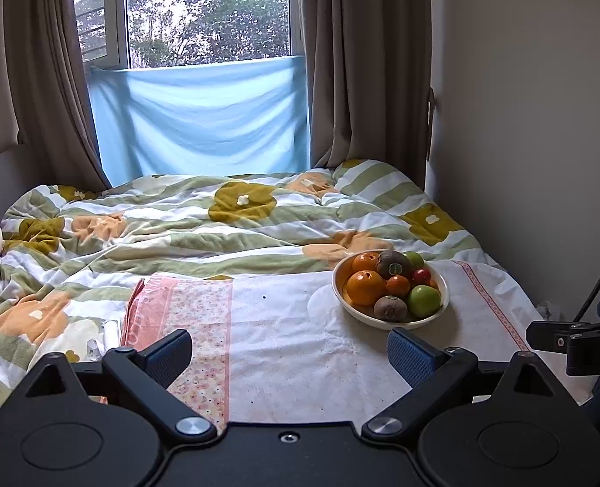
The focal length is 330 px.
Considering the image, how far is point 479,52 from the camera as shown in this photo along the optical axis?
1.003m

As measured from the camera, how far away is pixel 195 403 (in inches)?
14.16

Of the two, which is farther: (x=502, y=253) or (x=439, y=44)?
(x=439, y=44)

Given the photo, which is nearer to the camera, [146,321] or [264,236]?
[146,321]

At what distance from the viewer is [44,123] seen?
117.9cm

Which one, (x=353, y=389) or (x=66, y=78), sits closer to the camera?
(x=353, y=389)

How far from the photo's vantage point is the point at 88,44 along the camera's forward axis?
1.223 metres

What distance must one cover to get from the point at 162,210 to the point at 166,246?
281 mm

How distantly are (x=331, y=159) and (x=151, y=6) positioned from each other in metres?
1.262

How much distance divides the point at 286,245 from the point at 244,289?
46.6cm

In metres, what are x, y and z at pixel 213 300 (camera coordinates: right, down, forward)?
(-0.146, 0.096, 0.533)

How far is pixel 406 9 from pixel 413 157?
774mm

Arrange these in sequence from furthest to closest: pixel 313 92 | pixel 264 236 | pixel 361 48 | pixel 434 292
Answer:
pixel 313 92, pixel 361 48, pixel 264 236, pixel 434 292

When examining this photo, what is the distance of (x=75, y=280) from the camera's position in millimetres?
857

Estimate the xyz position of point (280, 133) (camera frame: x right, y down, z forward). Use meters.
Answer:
(-0.102, -0.584, 1.658)

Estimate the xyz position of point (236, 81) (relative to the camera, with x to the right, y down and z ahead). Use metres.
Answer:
(-0.316, -0.828, 1.486)

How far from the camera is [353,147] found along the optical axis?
4.633ft

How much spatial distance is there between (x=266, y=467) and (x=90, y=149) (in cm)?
177.4

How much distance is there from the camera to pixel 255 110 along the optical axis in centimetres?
158.0

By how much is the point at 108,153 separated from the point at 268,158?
2.963 feet

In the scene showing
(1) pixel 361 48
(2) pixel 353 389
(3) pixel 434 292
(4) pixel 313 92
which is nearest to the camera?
(2) pixel 353 389

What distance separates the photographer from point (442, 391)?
0.074 metres

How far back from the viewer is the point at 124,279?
0.886 metres
